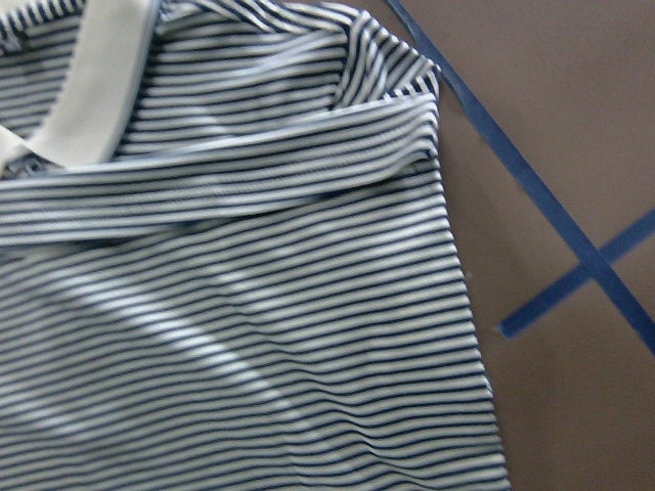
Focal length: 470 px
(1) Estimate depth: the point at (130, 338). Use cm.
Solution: 27.4 centimeters
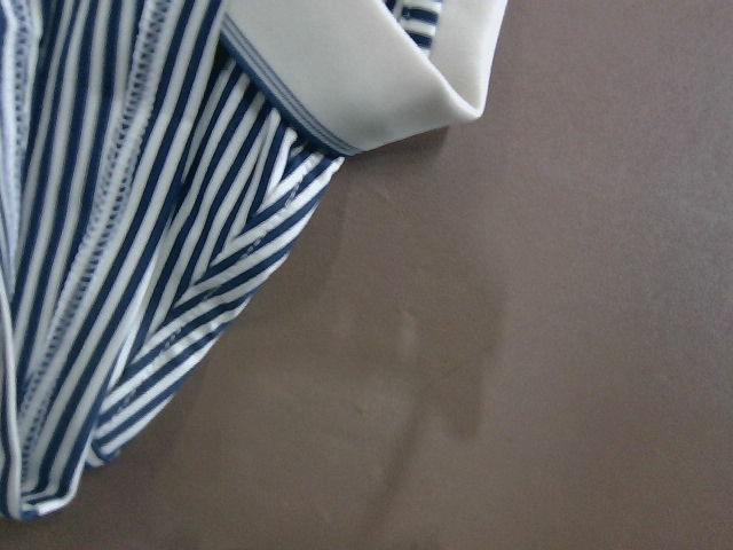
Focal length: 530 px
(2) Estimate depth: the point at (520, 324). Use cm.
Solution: 18.4 centimeters
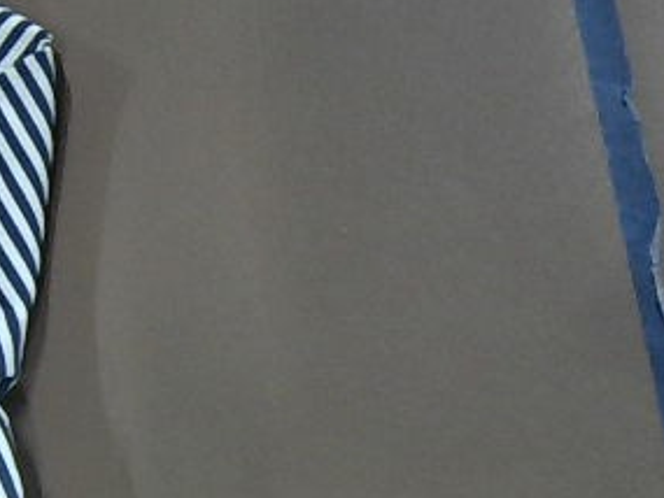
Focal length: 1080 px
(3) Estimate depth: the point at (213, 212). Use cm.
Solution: 30.1 centimeters
